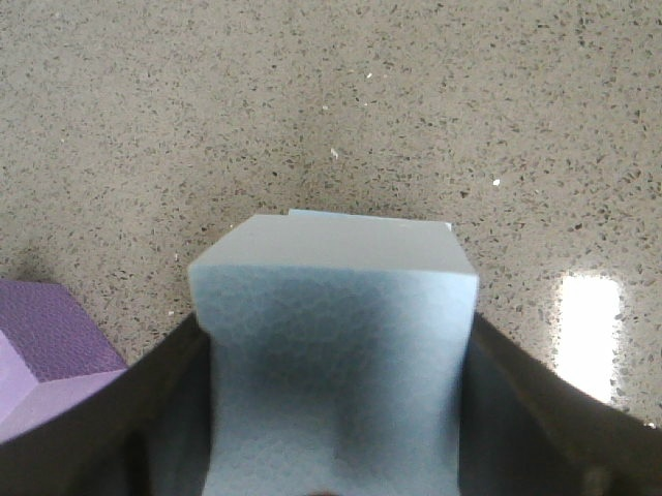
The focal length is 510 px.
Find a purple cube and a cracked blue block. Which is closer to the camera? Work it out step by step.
Purple cube: pixel (58, 359), depth ≈ 21.7 cm
Cracked blue block: pixel (336, 317), depth ≈ 9.8 cm
Depths: 9.8 < 21.7
Answer: cracked blue block
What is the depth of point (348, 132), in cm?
25.5
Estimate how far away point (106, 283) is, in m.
0.265
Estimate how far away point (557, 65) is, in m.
0.241
